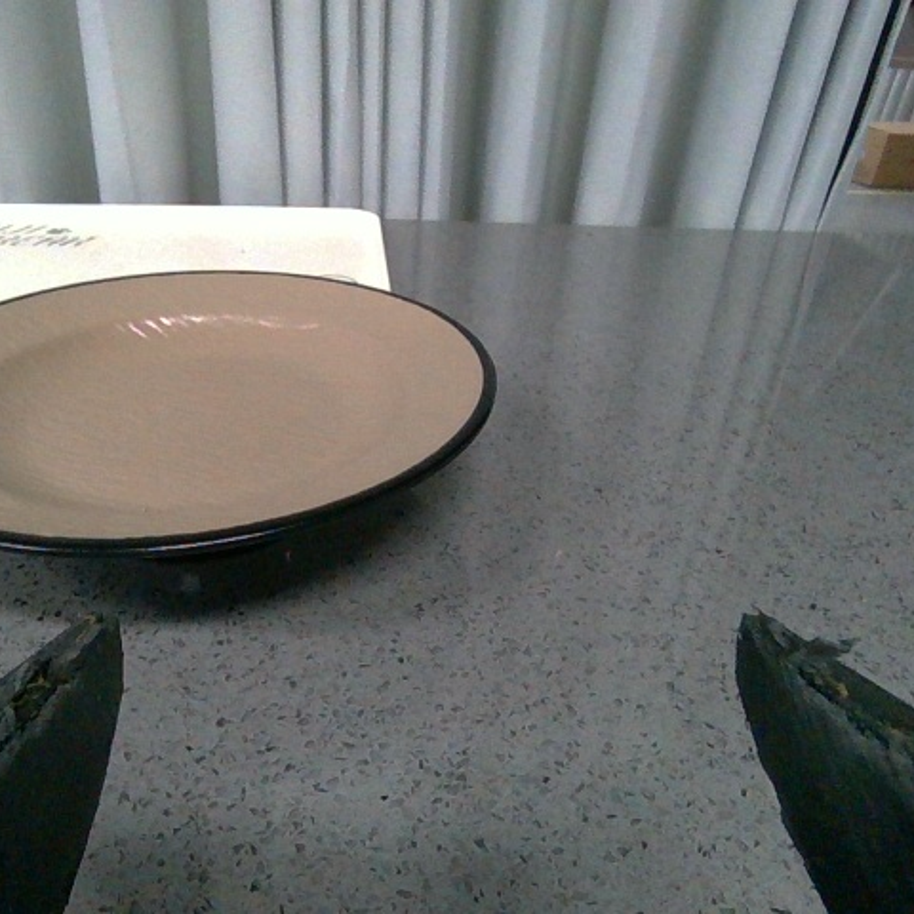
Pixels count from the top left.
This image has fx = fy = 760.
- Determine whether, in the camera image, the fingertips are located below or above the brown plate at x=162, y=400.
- In the camera image, the fingertips are below the brown plate at x=162, y=400.
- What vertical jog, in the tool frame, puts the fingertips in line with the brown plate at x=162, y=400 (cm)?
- Move 6.6 centimeters down.
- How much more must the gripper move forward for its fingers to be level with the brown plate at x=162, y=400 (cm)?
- Roughly 21.4 centimeters.
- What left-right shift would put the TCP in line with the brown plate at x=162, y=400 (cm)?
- That's 8.8 centimeters left.
